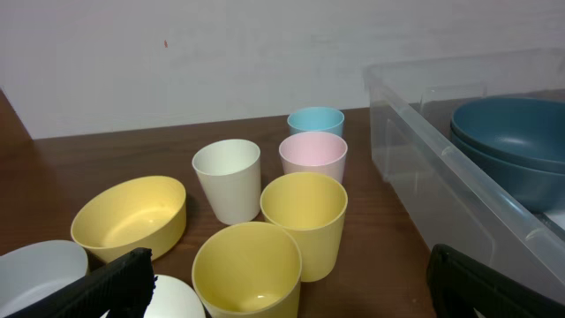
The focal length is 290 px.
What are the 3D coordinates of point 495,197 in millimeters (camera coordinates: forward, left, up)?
(157, -117, -21)

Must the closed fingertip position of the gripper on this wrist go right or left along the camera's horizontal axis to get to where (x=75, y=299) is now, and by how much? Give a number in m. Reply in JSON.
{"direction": "left", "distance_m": 0.045}

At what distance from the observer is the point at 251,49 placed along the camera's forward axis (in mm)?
543

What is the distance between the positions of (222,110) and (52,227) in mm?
348

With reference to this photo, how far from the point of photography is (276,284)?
0.250 meters

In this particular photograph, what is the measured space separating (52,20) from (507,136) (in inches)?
30.12

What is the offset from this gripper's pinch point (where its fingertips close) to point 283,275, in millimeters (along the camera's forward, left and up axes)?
(143, 0, -62)

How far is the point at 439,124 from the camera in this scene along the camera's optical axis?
1.417 feet

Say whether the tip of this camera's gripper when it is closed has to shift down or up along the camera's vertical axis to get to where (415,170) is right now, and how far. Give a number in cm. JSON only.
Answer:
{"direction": "up", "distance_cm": 2.4}

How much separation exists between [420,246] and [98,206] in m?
0.367

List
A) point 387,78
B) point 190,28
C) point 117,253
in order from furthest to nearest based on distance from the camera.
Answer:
point 190,28 > point 387,78 > point 117,253

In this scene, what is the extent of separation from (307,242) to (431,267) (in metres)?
0.143

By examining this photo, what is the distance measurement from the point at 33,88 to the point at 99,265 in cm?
47.8

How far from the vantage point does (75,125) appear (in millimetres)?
614

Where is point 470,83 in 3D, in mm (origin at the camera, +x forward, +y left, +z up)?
(402, -262, 108)

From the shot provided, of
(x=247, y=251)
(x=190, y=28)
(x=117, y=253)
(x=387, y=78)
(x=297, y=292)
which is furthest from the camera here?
(x=190, y=28)

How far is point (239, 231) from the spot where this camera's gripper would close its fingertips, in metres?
0.142

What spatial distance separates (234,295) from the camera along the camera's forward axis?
0.246 meters

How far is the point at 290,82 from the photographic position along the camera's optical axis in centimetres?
57.8

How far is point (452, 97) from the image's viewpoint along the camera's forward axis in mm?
411

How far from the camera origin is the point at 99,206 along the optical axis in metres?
0.338

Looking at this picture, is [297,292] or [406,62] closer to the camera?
[297,292]

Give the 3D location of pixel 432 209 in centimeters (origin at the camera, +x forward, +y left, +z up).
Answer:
(25.9, -13.4, -4.5)

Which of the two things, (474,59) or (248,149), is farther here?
(474,59)

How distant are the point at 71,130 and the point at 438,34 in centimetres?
78.1

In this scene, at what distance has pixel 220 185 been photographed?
0.300 metres

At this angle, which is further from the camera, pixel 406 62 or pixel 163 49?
pixel 163 49
